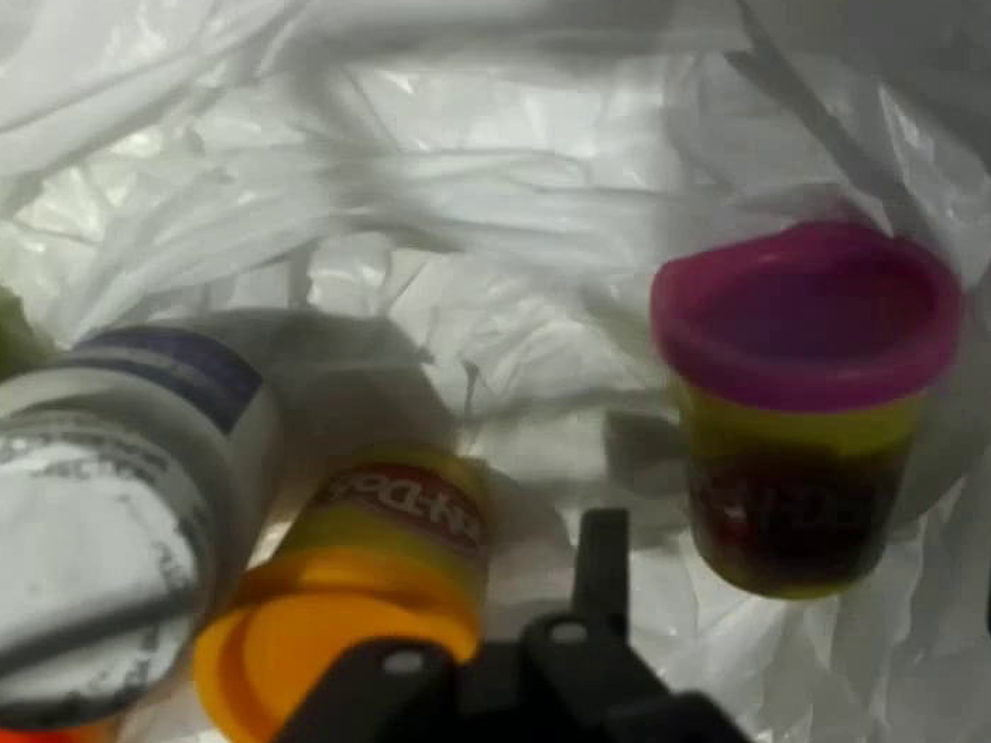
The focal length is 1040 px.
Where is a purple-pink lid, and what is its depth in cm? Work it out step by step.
Position in the image: (808, 317)
Edges: (651, 317), (960, 317)
Size in the image = 960 - 651 = 309 px
Actual size ~ 4.8 cm
Distance = focal length * actual size / size in the image = 1040 * 4.8 / 309 = 16.2 cm
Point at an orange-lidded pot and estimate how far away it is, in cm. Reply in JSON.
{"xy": [374, 571], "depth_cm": 17.1}
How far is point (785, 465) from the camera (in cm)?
16.4
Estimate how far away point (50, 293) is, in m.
0.198
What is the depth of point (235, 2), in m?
0.162
